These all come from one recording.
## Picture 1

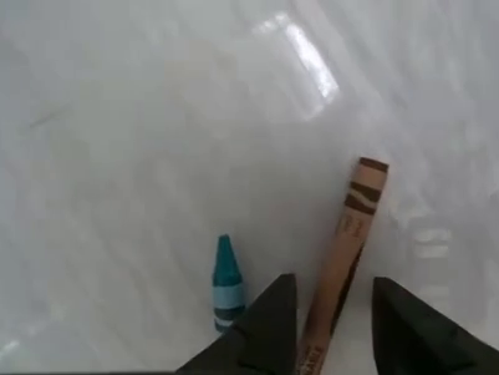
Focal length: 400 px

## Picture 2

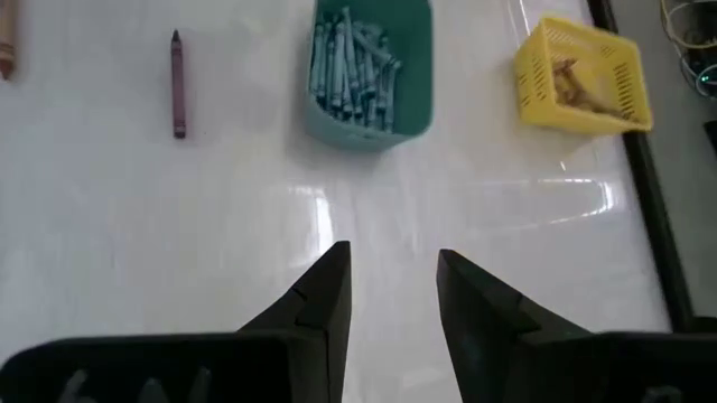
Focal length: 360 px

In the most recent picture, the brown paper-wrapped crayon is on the left.
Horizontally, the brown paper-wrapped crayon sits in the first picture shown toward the right.
